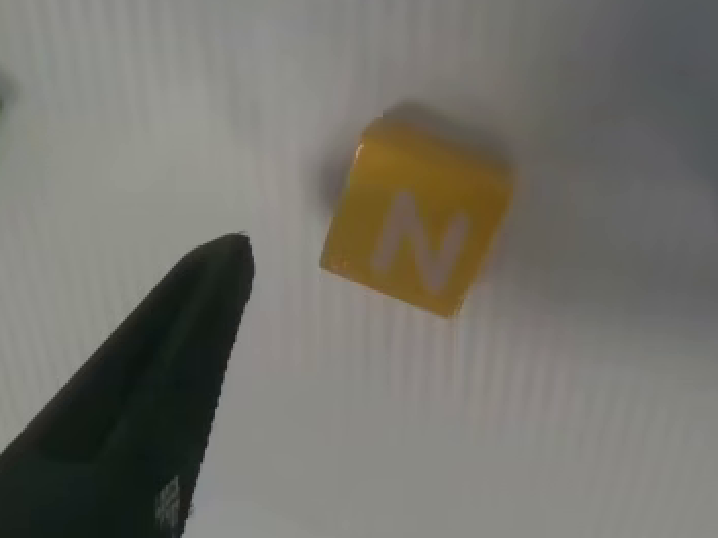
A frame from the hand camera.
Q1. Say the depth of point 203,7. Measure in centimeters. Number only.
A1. 13

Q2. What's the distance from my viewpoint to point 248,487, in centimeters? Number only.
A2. 19

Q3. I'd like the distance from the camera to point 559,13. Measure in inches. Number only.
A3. 5

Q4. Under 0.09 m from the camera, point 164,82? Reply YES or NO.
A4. NO

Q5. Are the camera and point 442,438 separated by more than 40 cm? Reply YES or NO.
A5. NO

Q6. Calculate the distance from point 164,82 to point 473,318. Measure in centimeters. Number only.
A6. 8

